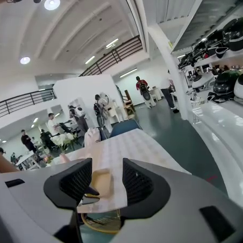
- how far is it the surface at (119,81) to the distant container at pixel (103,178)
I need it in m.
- 5.68 metres.
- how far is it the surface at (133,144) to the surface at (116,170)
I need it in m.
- 0.25 metres.
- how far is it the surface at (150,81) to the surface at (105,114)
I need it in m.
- 3.80 metres.
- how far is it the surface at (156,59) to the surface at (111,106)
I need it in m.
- 4.12 metres.
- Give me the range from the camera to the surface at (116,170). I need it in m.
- 0.43 metres.
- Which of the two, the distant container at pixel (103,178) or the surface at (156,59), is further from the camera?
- The surface at (156,59).
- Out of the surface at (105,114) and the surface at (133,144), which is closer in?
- The surface at (133,144).
